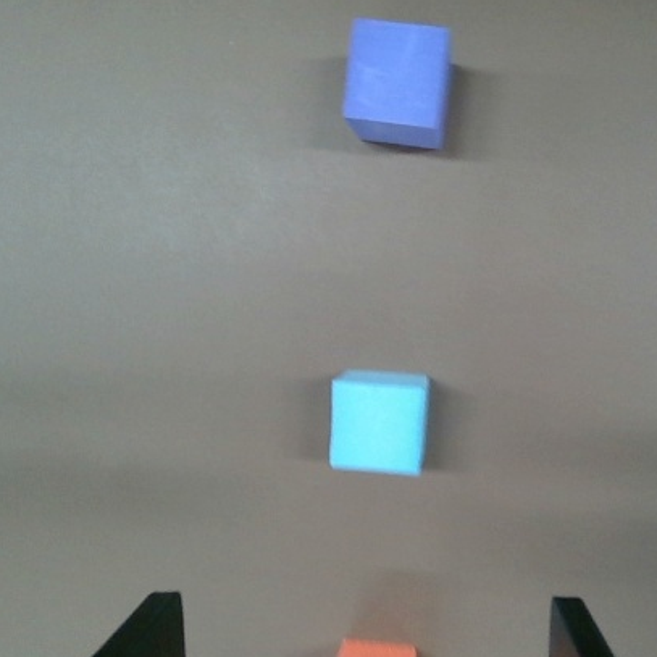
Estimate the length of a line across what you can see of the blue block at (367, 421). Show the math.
Actual size ≈ 6.4 cm
Opposite edges: (332, 418), (426, 426)
Size in the image = √((426 - 332)² + (426 - 418)²) = 94 px
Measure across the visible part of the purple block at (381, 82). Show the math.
Actual size ≈ 6.6 cm
Opposite edges: (344, 78), (450, 90)
Size in the image = √((450 - 344)² + (90 - 78)²) = 107 px
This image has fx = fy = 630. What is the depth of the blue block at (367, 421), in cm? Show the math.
Depth = focal length · actual size / size in the image = 630 · 6.4 / 94 = 42.9 cm
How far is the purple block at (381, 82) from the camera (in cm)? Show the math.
Depth = focal length · actual size / size in the image = 630 · 6.6 / 107 = 38.9 cm
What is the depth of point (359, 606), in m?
0.506
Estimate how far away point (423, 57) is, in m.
0.382
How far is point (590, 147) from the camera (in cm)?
43.9
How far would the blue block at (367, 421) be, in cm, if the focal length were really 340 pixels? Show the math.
Depth = focal length · actual size / size in the image = 340 · 6.4 / 94 = 23.1 cm
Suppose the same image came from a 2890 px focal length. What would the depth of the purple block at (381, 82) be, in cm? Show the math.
Depth = focal length · actual size / size in the image = 2890 · 6.6 / 107 = 178.3 cm
